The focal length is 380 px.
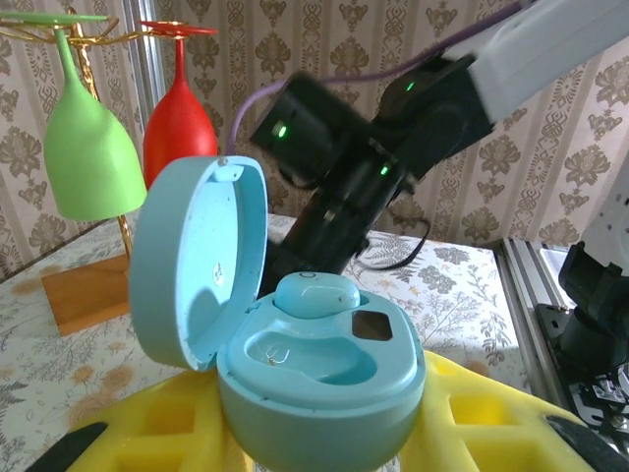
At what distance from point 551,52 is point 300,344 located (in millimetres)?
295

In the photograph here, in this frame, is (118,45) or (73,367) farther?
(118,45)

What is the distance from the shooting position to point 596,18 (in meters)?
0.259

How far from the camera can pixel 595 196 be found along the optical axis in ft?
2.165

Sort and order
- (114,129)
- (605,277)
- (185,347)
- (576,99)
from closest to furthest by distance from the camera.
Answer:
1. (185,347)
2. (114,129)
3. (605,277)
4. (576,99)

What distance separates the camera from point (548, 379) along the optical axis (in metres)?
0.435

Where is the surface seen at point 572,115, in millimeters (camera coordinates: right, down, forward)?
(414, -197, 615)

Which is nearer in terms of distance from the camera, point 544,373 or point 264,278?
point 264,278

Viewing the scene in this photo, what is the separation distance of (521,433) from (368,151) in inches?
10.25

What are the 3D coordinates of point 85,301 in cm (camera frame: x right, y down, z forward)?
(-29.8, 8.3, 48.7)

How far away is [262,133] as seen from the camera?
27.6 cm

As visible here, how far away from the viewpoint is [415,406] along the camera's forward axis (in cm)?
6.4

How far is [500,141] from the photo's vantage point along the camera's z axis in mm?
659

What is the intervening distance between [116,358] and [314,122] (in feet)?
1.148

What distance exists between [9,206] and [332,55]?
1.828ft

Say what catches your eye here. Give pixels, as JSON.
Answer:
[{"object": "open pale blue charging case", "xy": [324, 379]}]

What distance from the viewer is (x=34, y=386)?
392 millimetres

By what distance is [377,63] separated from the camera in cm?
65.3
